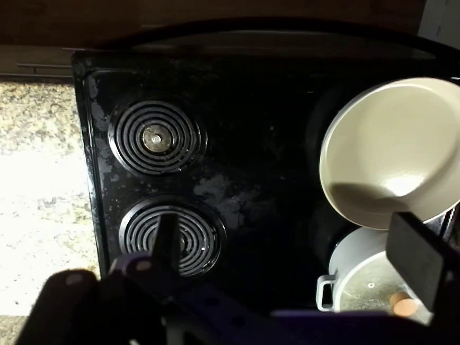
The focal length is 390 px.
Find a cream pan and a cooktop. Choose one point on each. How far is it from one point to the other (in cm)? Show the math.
Cream pan: pixel (405, 154), depth: about 74.4 cm
Cooktop: pixel (264, 154), depth: about 76.6 cm
Gap in the image plane: about 26.6 cm
Depth gap = 76.6 - 74.4 = 2.2 cm
Total distance = sqrt(gap in the image plane^2 + depth gap^2) = sqrt(26.6^2 + 2.2^2) = 26.7 cm
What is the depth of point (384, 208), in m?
0.768
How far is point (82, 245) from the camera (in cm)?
89.4
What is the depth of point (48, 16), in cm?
141.6
